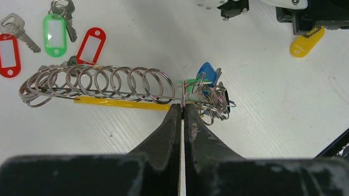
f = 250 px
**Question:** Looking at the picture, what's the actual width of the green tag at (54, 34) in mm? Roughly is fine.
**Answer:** 24

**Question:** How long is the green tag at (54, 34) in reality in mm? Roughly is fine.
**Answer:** 51

